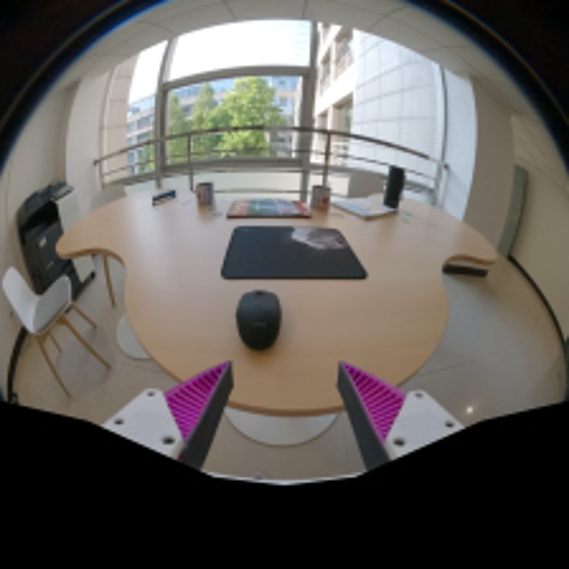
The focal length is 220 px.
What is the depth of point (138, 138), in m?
1.638
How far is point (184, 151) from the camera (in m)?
1.776
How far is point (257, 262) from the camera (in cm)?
45.6
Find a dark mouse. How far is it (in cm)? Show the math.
Location: (257, 316)
Edges: (237, 320), (280, 320)
Apparent span = 280 - 237 = 43 px
Actual span: about 5.7 cm
Depth = focal length * actual span / apparent span = 220 * 5.7 / 43 = 29.2 cm
